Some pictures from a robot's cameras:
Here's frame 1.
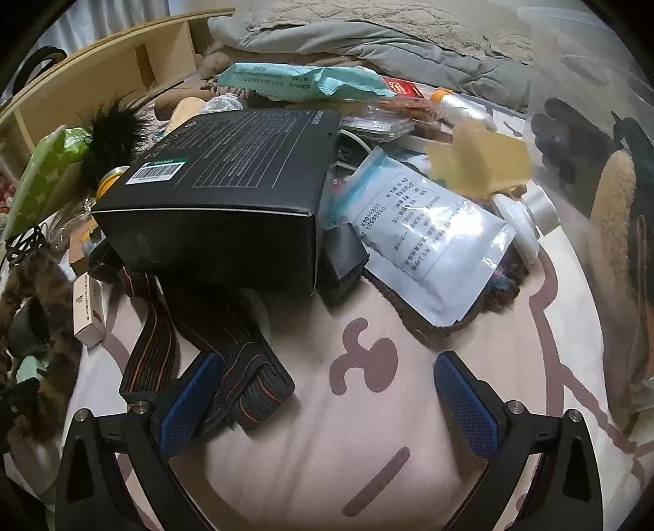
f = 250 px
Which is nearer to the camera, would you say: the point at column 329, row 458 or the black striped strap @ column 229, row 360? The point at column 329, row 458.
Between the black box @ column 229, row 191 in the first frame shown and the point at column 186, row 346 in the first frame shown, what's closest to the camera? The black box @ column 229, row 191 in the first frame shown.
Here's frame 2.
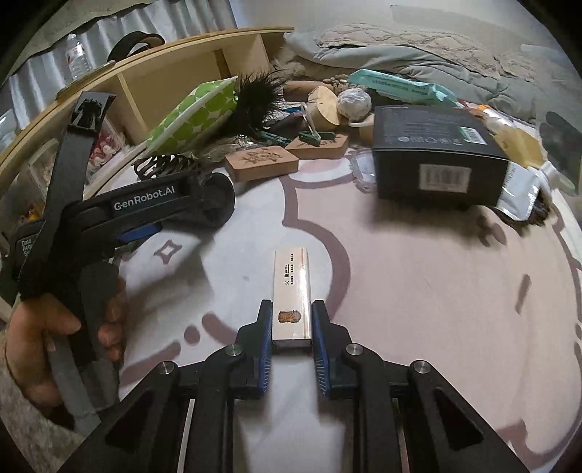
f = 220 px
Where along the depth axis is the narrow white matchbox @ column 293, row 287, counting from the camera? 11.5 cm.
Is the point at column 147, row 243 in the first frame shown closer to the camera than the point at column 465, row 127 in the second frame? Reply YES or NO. YES.
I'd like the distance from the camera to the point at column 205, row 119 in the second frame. 22.1 cm.
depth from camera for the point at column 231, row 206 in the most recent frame 19.1 cm.
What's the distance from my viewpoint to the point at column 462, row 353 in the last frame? 7.9 cm.
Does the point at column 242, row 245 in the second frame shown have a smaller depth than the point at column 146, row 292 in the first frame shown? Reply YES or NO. NO.
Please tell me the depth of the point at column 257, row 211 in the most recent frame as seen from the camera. 19.4 cm.
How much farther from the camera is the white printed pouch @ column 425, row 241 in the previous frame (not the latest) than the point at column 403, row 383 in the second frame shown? 5.2 cm.
